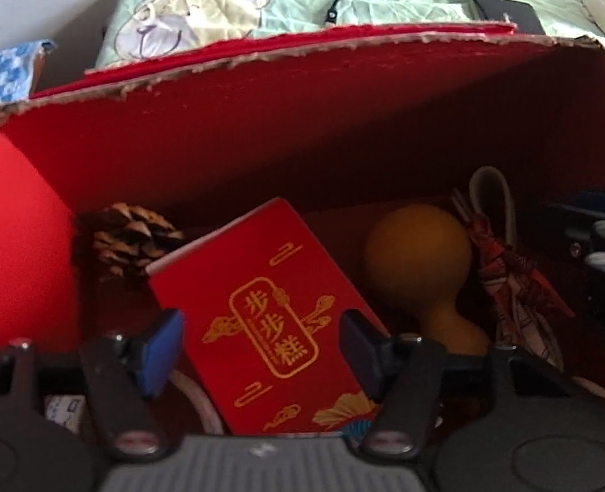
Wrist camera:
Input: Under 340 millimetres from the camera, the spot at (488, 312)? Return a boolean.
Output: true
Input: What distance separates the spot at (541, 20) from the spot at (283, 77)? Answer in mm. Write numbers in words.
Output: three hundred seventy-one millimetres
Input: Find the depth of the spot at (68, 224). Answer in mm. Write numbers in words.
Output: two hundred twenty-four millimetres
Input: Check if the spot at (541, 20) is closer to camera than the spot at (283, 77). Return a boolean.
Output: false
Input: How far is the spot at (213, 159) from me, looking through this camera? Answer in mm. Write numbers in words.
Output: two hundred eight millimetres
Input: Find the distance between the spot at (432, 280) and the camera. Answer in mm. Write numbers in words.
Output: two hundred millimetres
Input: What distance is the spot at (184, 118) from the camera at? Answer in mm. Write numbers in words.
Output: one hundred seventy-nine millimetres
